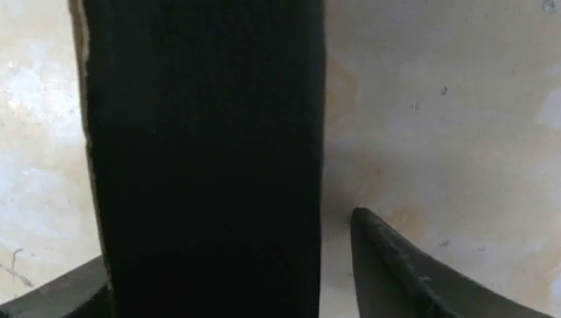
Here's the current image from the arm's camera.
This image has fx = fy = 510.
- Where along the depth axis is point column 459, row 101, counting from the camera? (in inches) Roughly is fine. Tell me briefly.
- Point column 459, row 101 lies at roughly 5 inches from the camera.
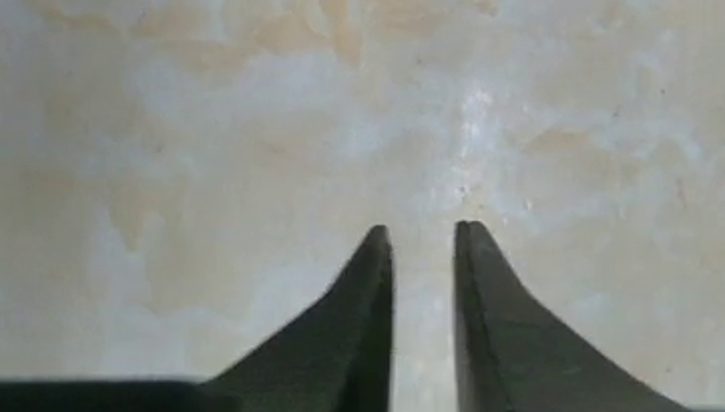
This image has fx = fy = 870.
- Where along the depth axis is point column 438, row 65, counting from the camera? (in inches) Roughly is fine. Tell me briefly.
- Point column 438, row 65 lies at roughly 10 inches from the camera.
